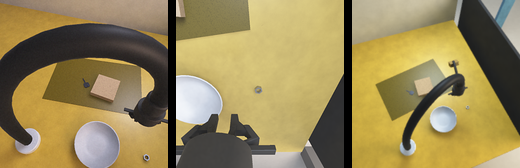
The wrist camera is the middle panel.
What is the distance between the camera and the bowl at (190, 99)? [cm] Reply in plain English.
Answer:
The bowl at (190, 99) has a depth from the camera of 30.4 cm.
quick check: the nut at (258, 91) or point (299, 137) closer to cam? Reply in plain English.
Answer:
Of the nut at (258, 91) and point (299, 137), nearest the camera position is the nut at (258, 91).
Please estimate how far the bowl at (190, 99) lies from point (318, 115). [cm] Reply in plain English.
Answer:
Measured in 3D, the distance from the bowl at (190, 99) to point (318, 115) is 42.0 cm.
